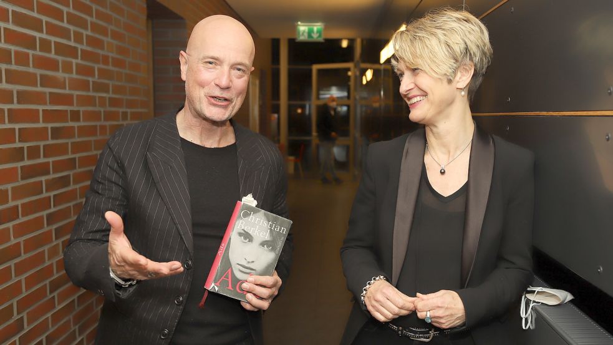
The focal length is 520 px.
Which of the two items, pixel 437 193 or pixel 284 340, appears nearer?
pixel 437 193

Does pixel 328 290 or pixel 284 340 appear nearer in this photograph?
pixel 284 340

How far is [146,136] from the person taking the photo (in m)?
1.82

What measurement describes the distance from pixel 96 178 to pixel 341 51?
14506 millimetres

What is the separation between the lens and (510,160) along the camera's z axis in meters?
1.64

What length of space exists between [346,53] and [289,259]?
1427cm

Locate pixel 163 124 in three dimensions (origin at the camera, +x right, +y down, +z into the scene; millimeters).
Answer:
(-520, -174, 1881)

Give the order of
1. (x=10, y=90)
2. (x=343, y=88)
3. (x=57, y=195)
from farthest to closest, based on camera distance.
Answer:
1. (x=343, y=88)
2. (x=57, y=195)
3. (x=10, y=90)

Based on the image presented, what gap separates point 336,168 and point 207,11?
814cm

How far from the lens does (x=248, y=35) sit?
1885 mm

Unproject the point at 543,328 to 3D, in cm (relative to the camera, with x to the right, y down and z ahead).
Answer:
(71, 46, 155)

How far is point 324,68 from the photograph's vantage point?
14.0 meters

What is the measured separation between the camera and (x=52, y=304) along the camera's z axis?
110 inches

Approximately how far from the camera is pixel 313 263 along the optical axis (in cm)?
576

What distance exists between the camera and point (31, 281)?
257 cm

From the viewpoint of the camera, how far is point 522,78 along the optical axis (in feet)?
6.19

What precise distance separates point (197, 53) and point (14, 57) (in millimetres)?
1127

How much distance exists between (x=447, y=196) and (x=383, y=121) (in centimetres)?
577

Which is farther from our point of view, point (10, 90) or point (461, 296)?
point (10, 90)

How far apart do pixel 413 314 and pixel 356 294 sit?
0.19m

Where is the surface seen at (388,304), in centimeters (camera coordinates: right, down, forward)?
(24, 39, 154)

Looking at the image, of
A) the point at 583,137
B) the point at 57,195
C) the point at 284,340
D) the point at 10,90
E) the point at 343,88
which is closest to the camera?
the point at 583,137

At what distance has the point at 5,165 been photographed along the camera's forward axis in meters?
2.32
